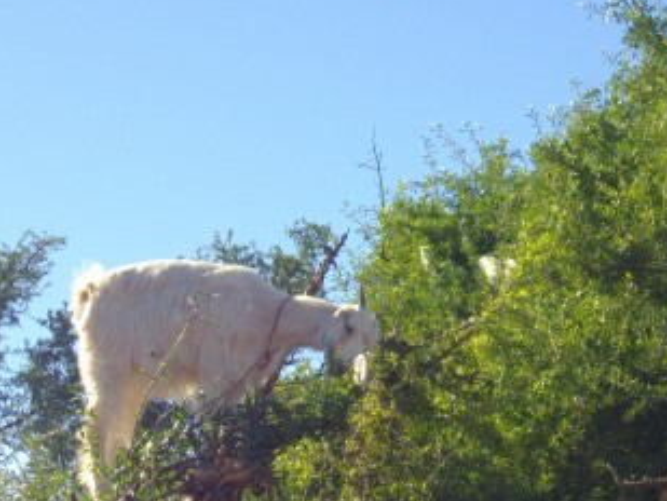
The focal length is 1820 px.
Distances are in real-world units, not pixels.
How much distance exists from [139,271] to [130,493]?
10.6ft

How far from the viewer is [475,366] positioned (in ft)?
38.5

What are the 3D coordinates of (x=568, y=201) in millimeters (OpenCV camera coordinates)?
(1674, -346, 12924)

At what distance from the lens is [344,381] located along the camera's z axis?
10.8 m

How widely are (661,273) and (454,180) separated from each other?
5.40 m

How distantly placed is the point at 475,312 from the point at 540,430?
1503 mm

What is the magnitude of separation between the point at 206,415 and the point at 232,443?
0.40 m

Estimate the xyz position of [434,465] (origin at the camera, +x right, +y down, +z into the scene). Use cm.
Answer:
(61, 128, 1086)

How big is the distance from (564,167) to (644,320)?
1894 mm

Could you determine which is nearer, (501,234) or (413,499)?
(413,499)

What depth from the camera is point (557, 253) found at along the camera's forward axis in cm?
1268

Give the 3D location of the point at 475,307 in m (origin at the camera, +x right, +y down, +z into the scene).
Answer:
(1.02, 0.41, 13.03)

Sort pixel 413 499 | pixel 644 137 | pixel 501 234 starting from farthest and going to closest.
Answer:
1. pixel 501 234
2. pixel 644 137
3. pixel 413 499

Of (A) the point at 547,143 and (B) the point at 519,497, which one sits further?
(A) the point at 547,143

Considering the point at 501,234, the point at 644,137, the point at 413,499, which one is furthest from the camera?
the point at 501,234

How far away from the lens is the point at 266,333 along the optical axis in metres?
11.8

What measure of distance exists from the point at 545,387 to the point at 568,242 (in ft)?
5.01

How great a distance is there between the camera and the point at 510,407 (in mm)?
11508

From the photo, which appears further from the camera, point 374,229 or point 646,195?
point 374,229

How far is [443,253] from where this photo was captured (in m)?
16.4

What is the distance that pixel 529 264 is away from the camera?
12643 mm

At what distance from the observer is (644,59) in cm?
1336

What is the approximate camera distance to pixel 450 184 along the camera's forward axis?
17446 millimetres
